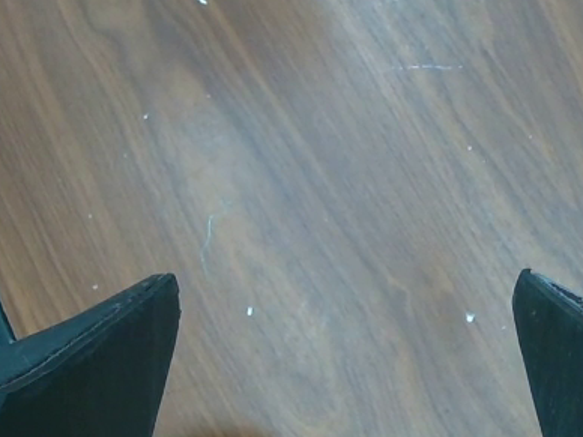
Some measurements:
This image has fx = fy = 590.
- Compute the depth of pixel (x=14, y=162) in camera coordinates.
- ~0.440 meters.
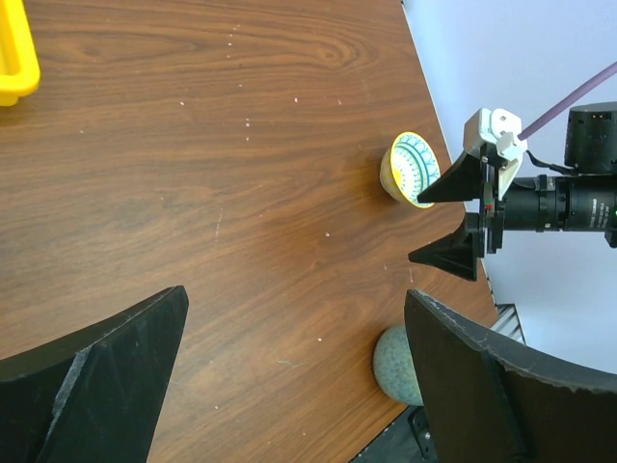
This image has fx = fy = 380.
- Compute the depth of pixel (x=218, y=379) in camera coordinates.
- ~0.396 meters.
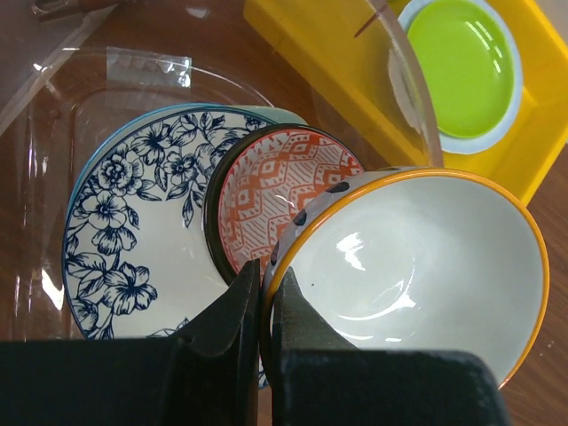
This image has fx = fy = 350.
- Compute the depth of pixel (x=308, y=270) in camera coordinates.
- ~0.152 meters.
